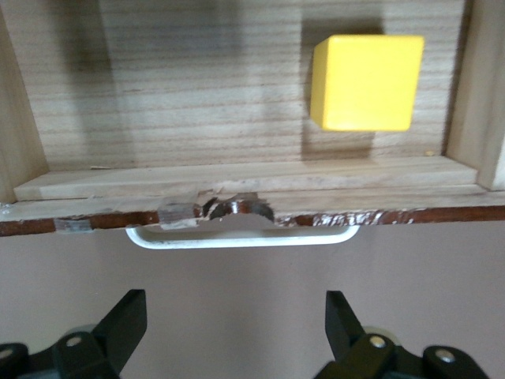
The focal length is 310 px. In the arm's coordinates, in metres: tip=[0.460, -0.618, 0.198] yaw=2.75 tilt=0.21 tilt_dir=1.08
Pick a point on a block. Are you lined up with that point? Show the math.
Block: pixel (365, 75)
Going straight down, the gripper lands at: (244, 238)
Gap right in the picture ≈ 0.070 m
Gap up in the picture ≈ 0.119 m
Picture right, in the arm's axes = (cos(yaw), sin(yaw)) = (cos(2.75), sin(2.75)) = (-0.924, 0.382)
Picture up, in the arm's axes = (-sin(yaw), cos(yaw)) = (-0.382, -0.924)
Move = gap right × picture right + gap up × picture up = 0.070 × (-0.924, 0.382) + 0.119 × (-0.382, -0.924) = (-0.110, -0.083) m
Target = tip + move = (0.460, -0.618) + (-0.110, -0.083) = (0.350, -0.701) m
Length of the move = √((-0.110)² + (-0.083)²) = 0.138 m
Lined up (within 0.02 m)? 0.138 ≥ 0.02, so no
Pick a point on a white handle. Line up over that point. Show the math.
White handle: pixel (140, 236)
Going straight down, the gripper lands at: (244, 238)
Gap right in the picture ≈ -0.071 m
Gap up in the picture ≈ 0.017 m
Picture right, in the arm's axes = (cos(yaw), sin(yaw)) = (cos(2.75), sin(2.75)) = (-0.924, 0.382)
Picture up, in the arm's axes = (-sin(yaw), cos(yaw)) = (-0.382, -0.924)
Move = gap right × picture right + gap up × picture up = -0.071 × (-0.924, 0.382) + 0.017 × (-0.382, -0.924) = (0.059, -0.043) m
Target = tip + move = (0.460, -0.618) + (0.059, -0.043) = (0.519, -0.661) m
Length of the move = √(0.059² + (-0.043)²) = 0.073 m
Lined up before the move (within 0.02 m)? 0.073 ≥ 0.02, so no
